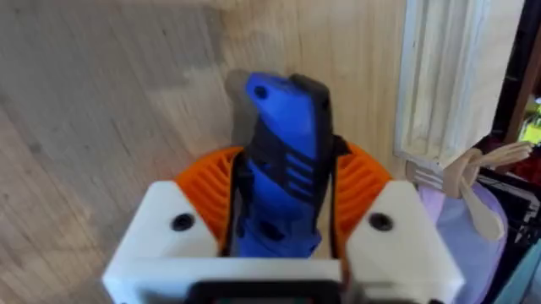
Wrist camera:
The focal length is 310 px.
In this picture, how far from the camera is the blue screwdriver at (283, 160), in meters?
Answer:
0.177 m
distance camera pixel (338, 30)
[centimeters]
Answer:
22.8 cm
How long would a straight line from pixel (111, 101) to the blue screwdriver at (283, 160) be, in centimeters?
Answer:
9.3 cm
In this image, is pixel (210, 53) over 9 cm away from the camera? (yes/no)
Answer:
Yes
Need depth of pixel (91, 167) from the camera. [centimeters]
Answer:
14.8 cm
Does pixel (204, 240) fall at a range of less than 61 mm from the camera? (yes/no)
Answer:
No
